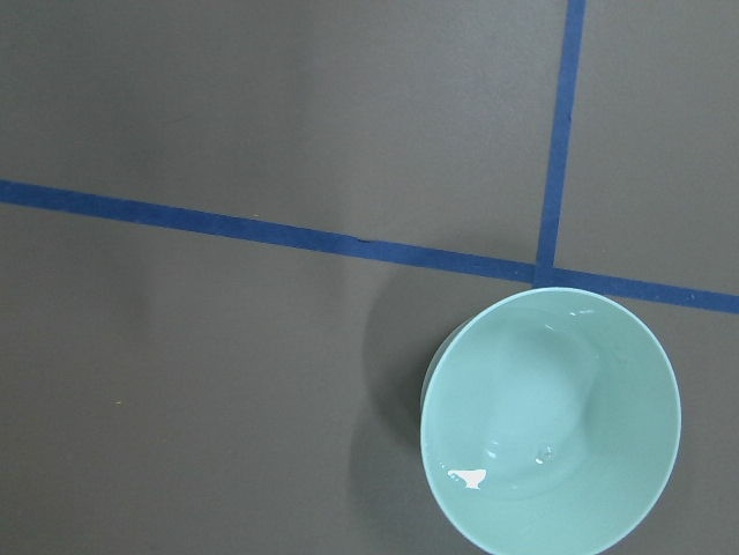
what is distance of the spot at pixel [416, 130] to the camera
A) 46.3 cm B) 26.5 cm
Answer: B) 26.5 cm
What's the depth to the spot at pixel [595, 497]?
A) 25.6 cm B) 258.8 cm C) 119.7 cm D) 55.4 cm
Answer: A) 25.6 cm
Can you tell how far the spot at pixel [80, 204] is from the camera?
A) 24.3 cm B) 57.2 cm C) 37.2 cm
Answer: A) 24.3 cm
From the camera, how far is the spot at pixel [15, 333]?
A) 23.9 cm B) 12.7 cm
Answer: A) 23.9 cm
